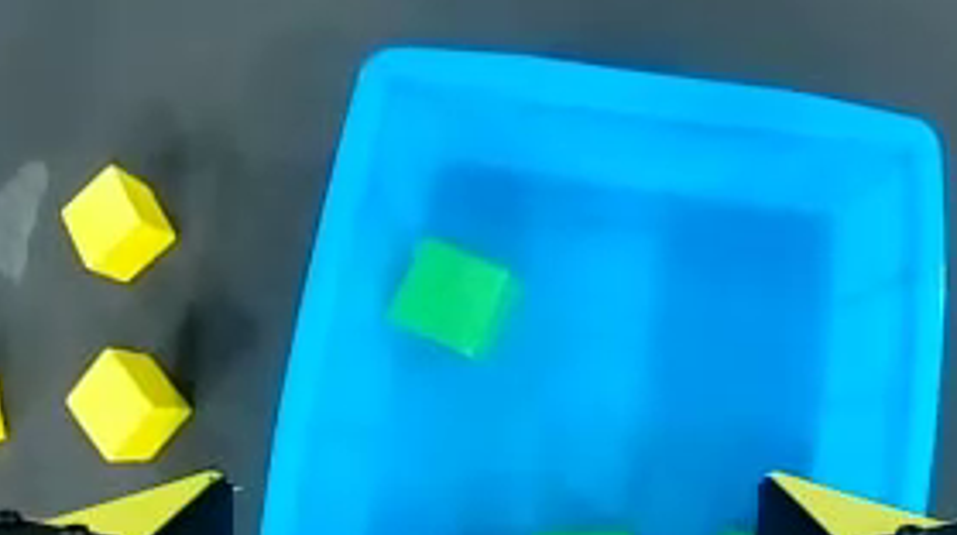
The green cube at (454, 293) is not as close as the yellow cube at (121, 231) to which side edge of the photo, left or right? left
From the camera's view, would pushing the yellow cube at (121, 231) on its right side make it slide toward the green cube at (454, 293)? no
